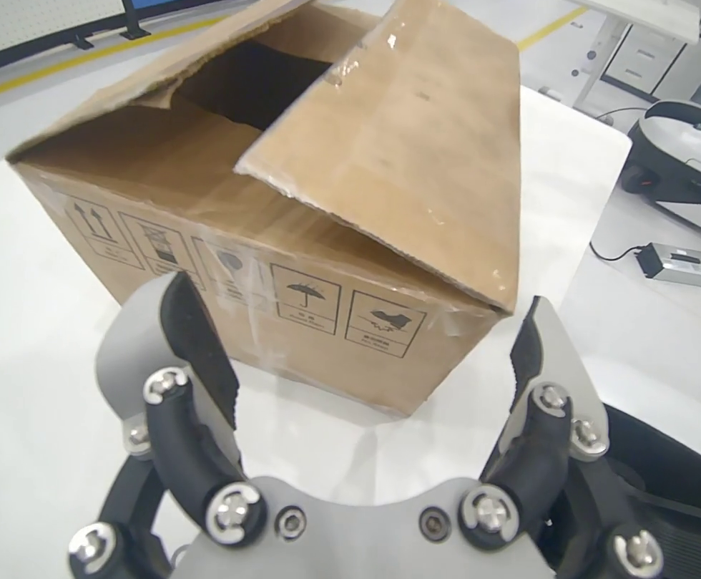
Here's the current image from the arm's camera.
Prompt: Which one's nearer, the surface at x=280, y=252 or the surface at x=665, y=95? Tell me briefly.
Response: Looks like the surface at x=280, y=252.

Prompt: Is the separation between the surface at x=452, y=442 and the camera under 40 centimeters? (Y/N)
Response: Y

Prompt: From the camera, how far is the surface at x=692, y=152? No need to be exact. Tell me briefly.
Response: Somewhere near 134 centimeters.

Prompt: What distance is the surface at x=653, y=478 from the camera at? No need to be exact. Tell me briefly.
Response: 60 centimeters or so.

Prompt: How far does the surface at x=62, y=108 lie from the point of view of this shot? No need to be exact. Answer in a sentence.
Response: The depth is 148 centimeters.

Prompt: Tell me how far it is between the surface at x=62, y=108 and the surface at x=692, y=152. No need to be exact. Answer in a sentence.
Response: My estimate is 280 centimeters.

